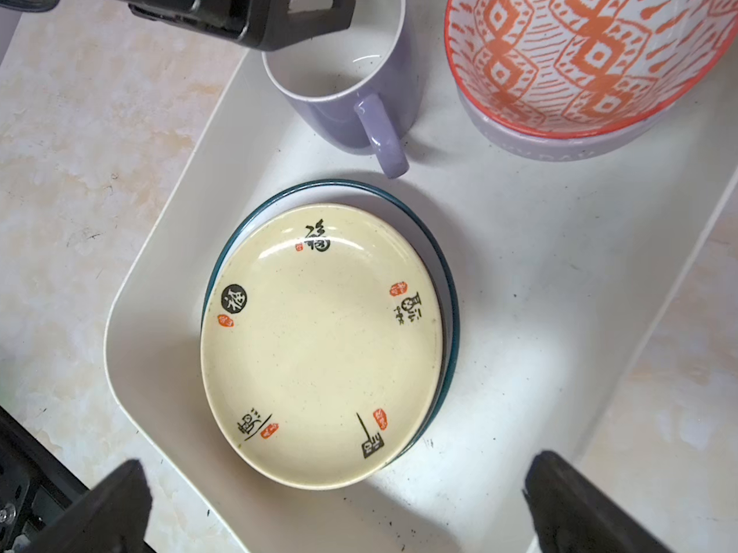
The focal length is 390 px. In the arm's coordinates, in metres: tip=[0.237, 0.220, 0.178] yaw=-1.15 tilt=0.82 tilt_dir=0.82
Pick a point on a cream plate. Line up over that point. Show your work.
Cream plate: at (321, 341)
Going straight down, the gripper lands at: (424, 420)
Error right in the picture ≈ -0.063 m
Error up in the picture ≈ 0.039 m
Picture right, in the arm's axes = (cos(yaw), sin(yaw)) = (cos(-1.15), sin(-1.15)) = (0.408, -0.913)
Picture up, in the arm's axes = (-sin(yaw), cos(yaw)) = (0.913, 0.408)
Move = error right × picture right + error up × picture up = -0.063 × (0.408, -0.913) + 0.039 × (0.913, 0.408) = (0.010, 0.073) m
Target = tip + move = (0.237, 0.220) + (0.010, 0.073) = (0.247, 0.293) m
Distance to move = √(0.010² + 0.073²) = 0.074 m
Lined up to begin with (within 0.02 m)? 0.074 ≥ 0.02, so no
